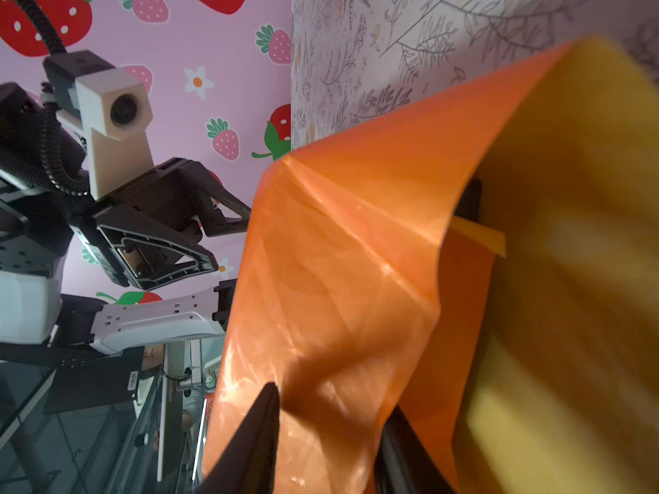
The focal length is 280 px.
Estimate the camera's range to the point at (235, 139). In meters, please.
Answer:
0.677 meters.
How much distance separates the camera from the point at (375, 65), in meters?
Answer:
0.203 meters.
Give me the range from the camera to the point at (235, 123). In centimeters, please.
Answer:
66.4 centimeters.
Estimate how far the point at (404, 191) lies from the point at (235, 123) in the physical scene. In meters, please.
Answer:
0.705 meters.
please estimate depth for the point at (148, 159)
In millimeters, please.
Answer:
228 millimeters.
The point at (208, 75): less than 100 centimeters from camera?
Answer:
Yes.
